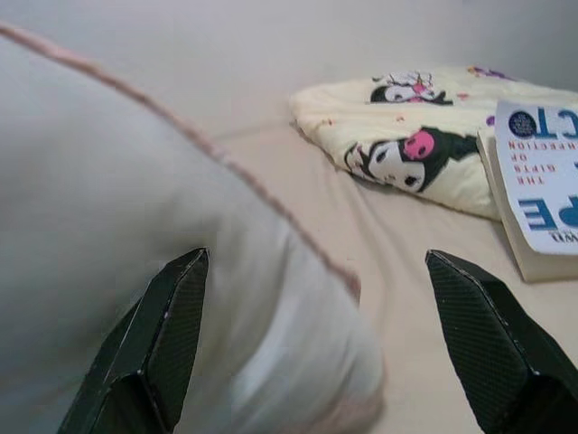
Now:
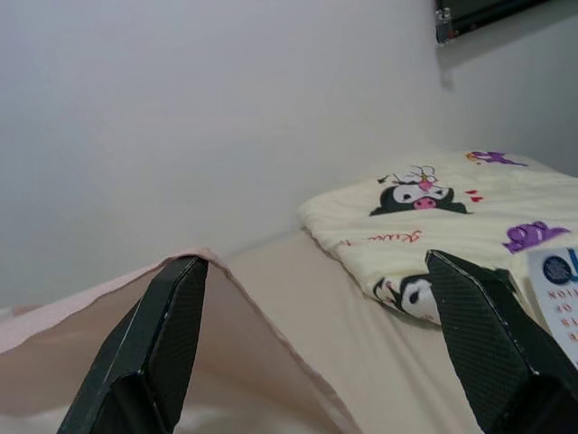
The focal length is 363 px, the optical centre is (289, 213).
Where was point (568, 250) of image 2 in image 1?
[539, 109]
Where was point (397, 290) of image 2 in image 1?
[367, 153]
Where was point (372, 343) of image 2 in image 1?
[334, 200]
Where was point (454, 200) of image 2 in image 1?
[444, 99]
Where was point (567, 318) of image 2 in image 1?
[520, 166]
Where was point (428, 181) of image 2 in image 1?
[423, 85]
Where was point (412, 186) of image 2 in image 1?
[405, 88]
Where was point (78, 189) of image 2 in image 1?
[64, 33]
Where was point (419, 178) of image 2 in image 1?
[414, 81]
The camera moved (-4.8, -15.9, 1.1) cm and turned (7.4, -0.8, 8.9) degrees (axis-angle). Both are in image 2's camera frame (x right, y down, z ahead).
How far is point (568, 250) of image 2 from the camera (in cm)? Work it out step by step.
In image 1: (539, 109)
Lens distortion: small
Without the rotation = (539, 109) rotated by (-7.4, 0.8, -8.9) degrees = (523, 121)
Disparity in y = 121 − 250 = -129 px
Pixels from centre = 121 − 213 = -92 px
Depth = (focal length × move down − pixels from centre × move ahead) / disparity = (363 × (-15.9) − (-92) × 1.1) / (-129) = (-5771.7 − (-101.2)) / (-129) = -5670.5 / (-129) = 44.0 cm
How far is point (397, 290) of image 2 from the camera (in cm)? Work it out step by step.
In image 1: (367, 153)
Lens distortion: small
Without the rotation = (367, 153) rotated by (-7.4, 0.8, -8.9) degrees = (365, 189)
Disparity in y = 189 − 290 = -101 px
Pixels from centre = 189 − 213 = -24 px
Depth = (focal length × move down − pixels from centre × move ahead) / disparity = (363 × (-15.9) − (-24) × 1.1) / (-101) = (-5771.7 − (-26.4)) / (-101) = -5745.3 / (-101) = 56.9 cm
